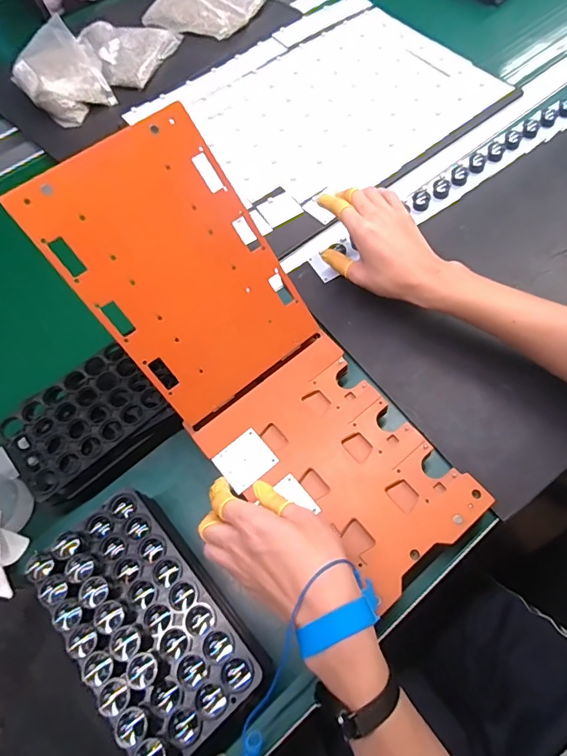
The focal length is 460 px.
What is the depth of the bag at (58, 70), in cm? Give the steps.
Edges: (41, 27), (116, 104)
Real span ~ 16.6 cm
Span in the image = sqrt((116 - 41)**2 + (104 - 27)**2) = 107 px
Depth = focal length * real span / span in the image = 460 * 16.6 / 107 = 71.4 cm
